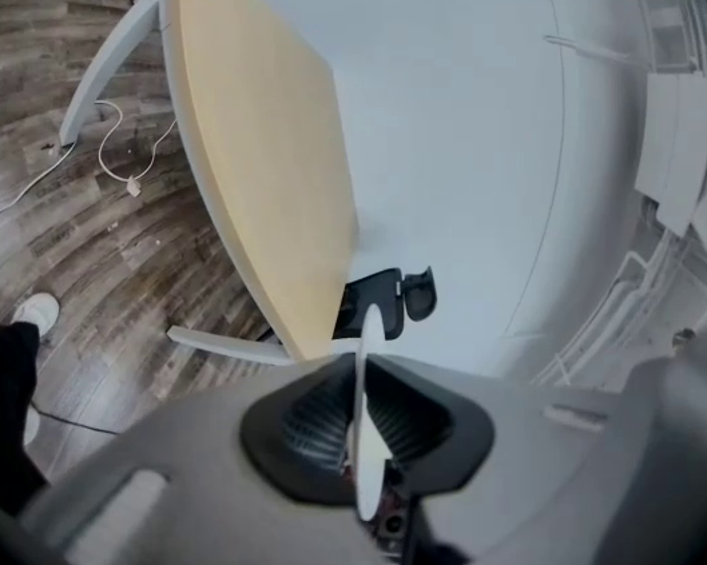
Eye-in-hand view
Query: the camera and the point at x=511, y=330 less than 100 cm apart? Reply YES or NO.
Result: NO
Query: the camera and the point at x=452, y=346 less than 410 cm apart? Reply YES or NO.
Result: YES
Query: the camera and the point at x=340, y=143 less than 210 cm apart? Reply YES or NO.
Result: YES
Query: the camera and the point at x=195, y=286 less than 40 cm apart? Reply YES or NO.
Result: NO
Query: the camera and the point at x=475, y=104 less than 50 cm apart? Reply YES or NO.
Result: NO
Query: the camera and the point at x=183, y=166 less than 140 cm apart? Reply YES or NO.
Result: YES
Query: In this photo, does the point at x=536, y=223 lie less than 50 cm from the point the shot was taken from? Reply YES or NO.
Result: NO
Query: Please determine how far apart the point at x=195, y=286 and the point at x=511, y=330 are.
Result: 291.0 cm
